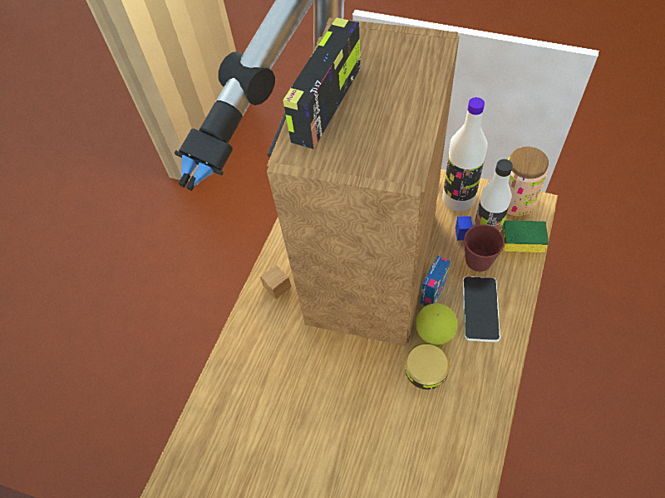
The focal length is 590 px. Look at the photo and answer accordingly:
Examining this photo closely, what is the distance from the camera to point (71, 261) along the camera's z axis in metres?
2.415

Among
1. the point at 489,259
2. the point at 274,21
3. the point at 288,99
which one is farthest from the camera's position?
the point at 489,259

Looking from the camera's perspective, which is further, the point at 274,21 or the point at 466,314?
the point at 466,314

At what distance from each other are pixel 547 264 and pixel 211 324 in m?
1.295

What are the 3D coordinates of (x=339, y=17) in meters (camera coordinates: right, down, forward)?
(0.012, -0.407, 1.038)

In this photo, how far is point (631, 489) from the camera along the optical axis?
5.984ft

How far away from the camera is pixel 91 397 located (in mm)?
2100

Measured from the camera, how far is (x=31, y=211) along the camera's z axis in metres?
2.571

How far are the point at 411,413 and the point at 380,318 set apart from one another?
192 mm

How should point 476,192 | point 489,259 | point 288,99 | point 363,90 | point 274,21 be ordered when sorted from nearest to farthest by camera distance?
1. point 288,99
2. point 363,90
3. point 274,21
4. point 489,259
5. point 476,192

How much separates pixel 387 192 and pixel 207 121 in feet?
1.314

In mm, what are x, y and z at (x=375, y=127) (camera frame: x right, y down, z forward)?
(61, -174, 846)

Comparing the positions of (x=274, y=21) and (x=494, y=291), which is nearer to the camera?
(x=274, y=21)

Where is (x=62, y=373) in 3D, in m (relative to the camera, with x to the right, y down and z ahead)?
(-0.982, 0.452, 2.156)

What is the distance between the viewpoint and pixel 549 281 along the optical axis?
2.222 metres

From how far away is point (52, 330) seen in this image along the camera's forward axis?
7.387 feet

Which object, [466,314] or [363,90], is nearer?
[363,90]

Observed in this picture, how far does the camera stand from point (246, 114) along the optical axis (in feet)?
9.182

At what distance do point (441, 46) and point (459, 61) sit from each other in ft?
2.283

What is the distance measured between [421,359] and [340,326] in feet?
0.575

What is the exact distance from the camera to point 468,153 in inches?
47.29

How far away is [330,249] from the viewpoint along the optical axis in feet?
3.113

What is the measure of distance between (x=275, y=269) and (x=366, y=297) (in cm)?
27.7
